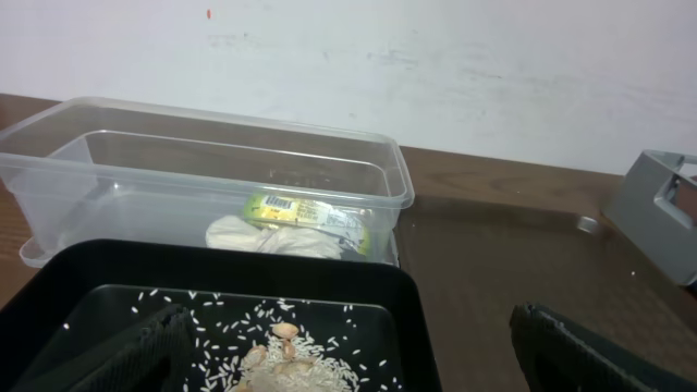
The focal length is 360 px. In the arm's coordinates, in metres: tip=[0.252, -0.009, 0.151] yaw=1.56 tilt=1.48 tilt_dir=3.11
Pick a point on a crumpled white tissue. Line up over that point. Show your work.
Crumpled white tissue: pixel (273, 239)
Going straight down, the gripper lands: below the image
Gap right in the image ≈ -0.046 m
Gap up in the image ≈ 0.173 m
Image right, in the arm's axes = (cos(yaw), sin(yaw)) = (cos(1.56), sin(1.56)) = (0.011, 1.000)
Image up, in the arm's axes = (-sin(yaw), cos(yaw)) = (-1.000, 0.011)
Move = gap right × image right + gap up × image up = -0.046 × (0.011, 1.000) + 0.173 × (-1.000, 0.011) = (-0.174, -0.044) m
Goal = tip + move = (0.252, -0.009) + (-0.174, -0.044) = (0.078, -0.053) m
Distance to move = √((-0.174)² + (-0.044)²) = 0.179 m
Lined up to begin with (within 0.02 m)? 0.179 ≥ 0.02, so no
